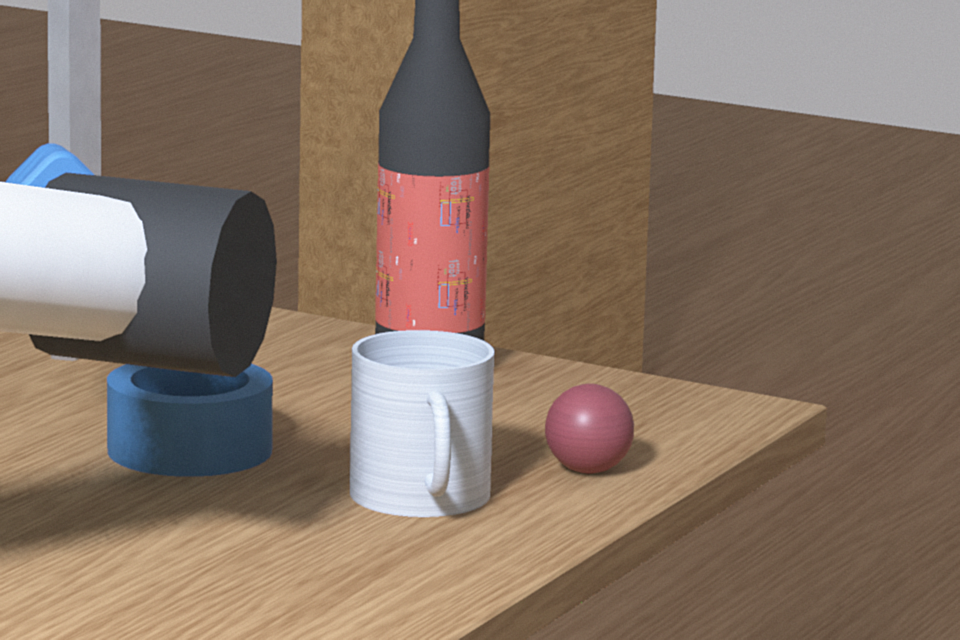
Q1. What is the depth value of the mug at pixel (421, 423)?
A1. about 2.00m

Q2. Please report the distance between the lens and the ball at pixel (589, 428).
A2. about 2.08m

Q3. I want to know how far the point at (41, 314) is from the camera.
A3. about 1.78m

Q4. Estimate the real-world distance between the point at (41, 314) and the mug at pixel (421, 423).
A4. about 0.31m

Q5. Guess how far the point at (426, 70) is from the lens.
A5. about 2.23m

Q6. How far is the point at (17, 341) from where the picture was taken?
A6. about 2.36m

